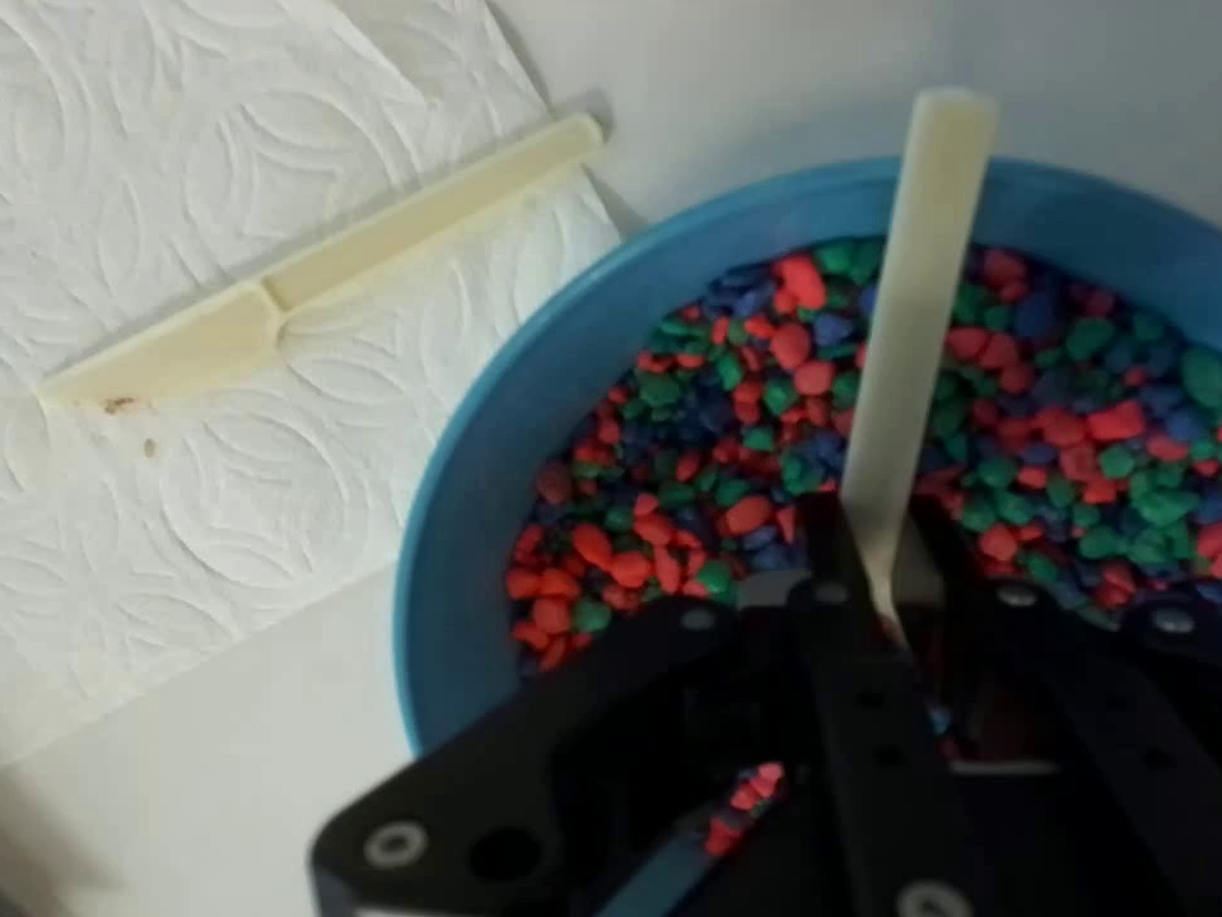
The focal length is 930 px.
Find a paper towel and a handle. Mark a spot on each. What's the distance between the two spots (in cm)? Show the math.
Paper towel: pixel (131, 142), depth: about 20.0 cm
Handle: pixel (368, 246), depth: about 20.1 cm
Gap in the image plane: about 5.5 cm
Depth gap = 20.1 - 20.0 = 0.1 cm
Distance = sqrt(gap in the image plane^2 + depth gap^2) = sqrt(5.5^2 + 0.1^2) = 5.5 cm
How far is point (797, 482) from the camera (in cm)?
18.2
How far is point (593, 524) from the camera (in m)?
0.185
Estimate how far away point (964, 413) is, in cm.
16.8
